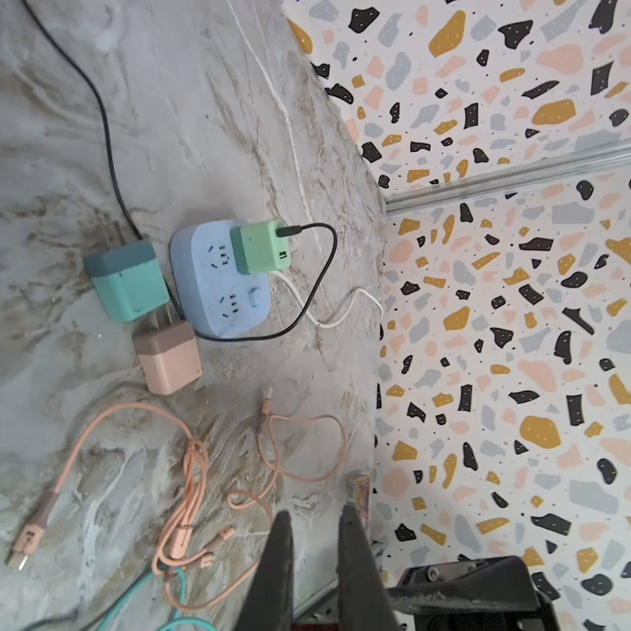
end effector approach offset of the teal adapter at (x=123, y=270): 6.5 in
left or right from the jaws to the blue power strip: left
jaw alignment to the teal adapter at (x=123, y=270): 4.9 in to the left, 0.5 in up
the blue power strip forward separation from the jaw tips along the gripper's axis: 9.0 in
